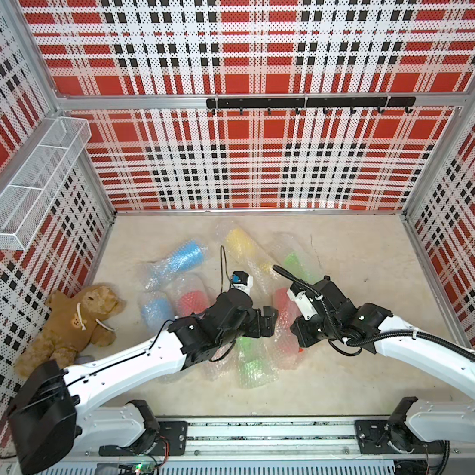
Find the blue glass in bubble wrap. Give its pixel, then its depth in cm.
(189, 253), 101.0 cm
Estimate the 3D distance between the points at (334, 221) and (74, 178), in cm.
94.0
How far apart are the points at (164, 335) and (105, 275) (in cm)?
62.1
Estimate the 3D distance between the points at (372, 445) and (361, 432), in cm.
3.2
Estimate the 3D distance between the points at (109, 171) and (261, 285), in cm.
68.0
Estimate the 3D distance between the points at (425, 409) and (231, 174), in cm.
89.3
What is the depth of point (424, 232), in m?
1.182
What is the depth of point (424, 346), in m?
0.504
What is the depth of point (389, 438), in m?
0.734
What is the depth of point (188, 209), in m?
1.287
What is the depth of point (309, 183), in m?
1.201
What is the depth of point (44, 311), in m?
0.880
